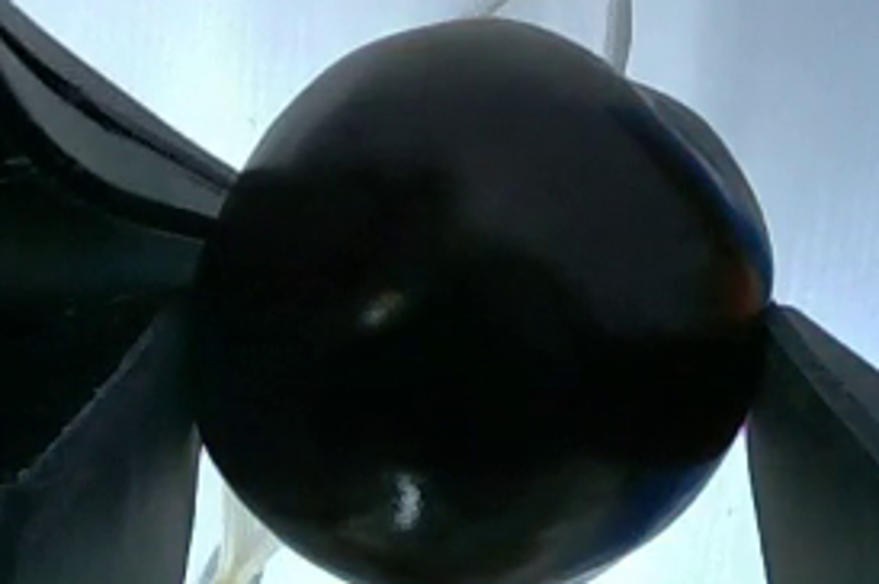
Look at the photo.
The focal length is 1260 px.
Input: Depth reading at the dark purple-black round fruit?
(A) 7.4 inches
(B) 4.7 inches
(C) 11.7 inches
(D) 18.6 inches
Output: (B) 4.7 inches
Input: Give me the width of the dark purple-black round fruit, please.
(A) 2.3 inches
(B) 1.1 inches
(C) 4.8 inches
(D) 0.5 inches
Output: (A) 2.3 inches
